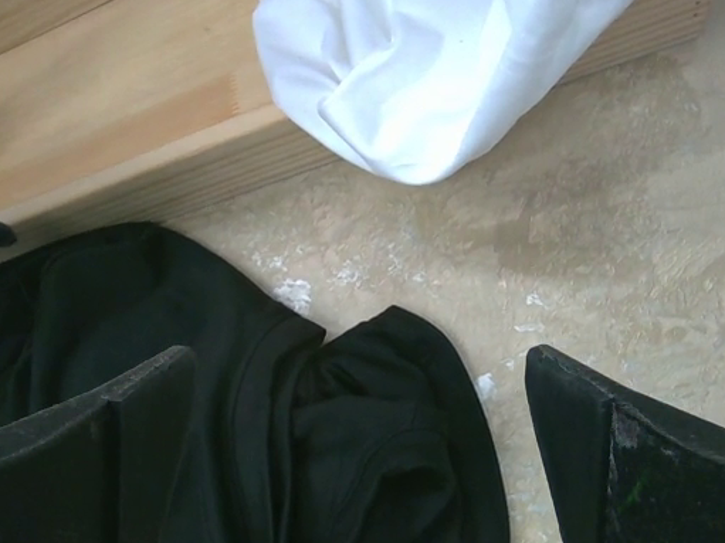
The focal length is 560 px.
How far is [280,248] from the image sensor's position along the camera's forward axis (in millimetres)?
345

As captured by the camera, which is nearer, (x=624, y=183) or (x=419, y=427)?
(x=419, y=427)

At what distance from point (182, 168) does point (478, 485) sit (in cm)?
24.1

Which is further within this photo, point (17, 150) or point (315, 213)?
point (17, 150)

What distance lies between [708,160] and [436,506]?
0.702ft

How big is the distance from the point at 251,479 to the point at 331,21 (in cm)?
23.8

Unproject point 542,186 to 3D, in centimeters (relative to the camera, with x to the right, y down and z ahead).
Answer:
(9.7, -4.5, 30.1)

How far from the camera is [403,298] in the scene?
0.307 m

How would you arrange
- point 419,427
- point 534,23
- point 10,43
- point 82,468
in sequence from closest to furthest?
point 82,468 < point 534,23 < point 419,427 < point 10,43

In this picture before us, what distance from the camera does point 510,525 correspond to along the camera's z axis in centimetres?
25.3

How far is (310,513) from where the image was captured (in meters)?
0.238

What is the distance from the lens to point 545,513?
250mm

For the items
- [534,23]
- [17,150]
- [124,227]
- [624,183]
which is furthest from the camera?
[17,150]

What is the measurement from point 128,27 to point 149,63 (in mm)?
50

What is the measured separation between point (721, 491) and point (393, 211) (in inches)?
10.54

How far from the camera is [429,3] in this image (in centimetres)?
27.0

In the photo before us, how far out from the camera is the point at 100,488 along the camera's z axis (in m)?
0.094

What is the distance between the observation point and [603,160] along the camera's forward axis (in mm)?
294

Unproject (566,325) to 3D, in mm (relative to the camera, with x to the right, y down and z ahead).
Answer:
(101, 27, 274)

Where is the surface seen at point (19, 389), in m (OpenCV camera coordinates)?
(-0.183, 0.063, 0.292)

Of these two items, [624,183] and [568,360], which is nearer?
[568,360]

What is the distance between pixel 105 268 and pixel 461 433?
0.221m

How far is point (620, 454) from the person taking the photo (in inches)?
3.72
